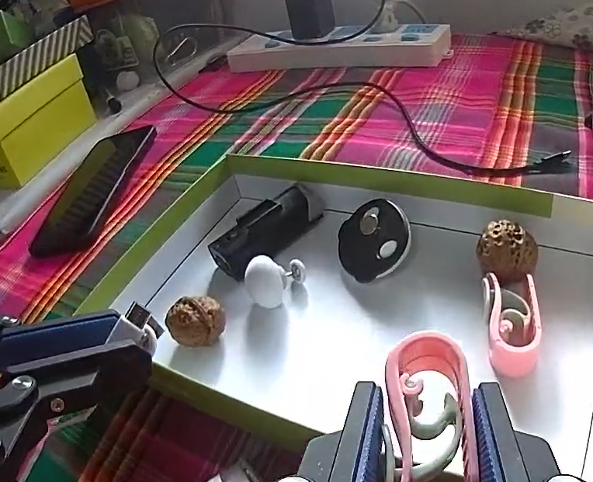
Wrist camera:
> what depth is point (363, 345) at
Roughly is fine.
About 8 in
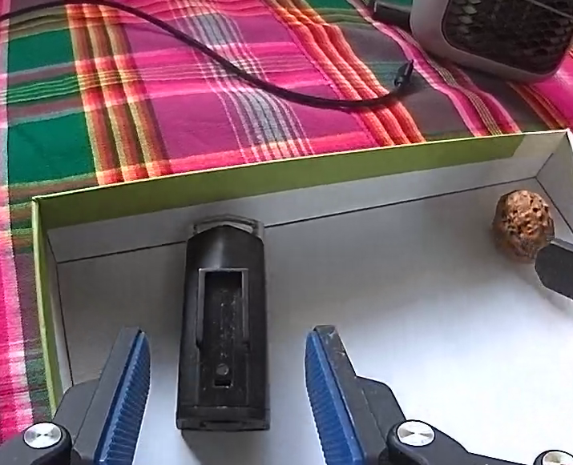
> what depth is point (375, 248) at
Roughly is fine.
About 8 in
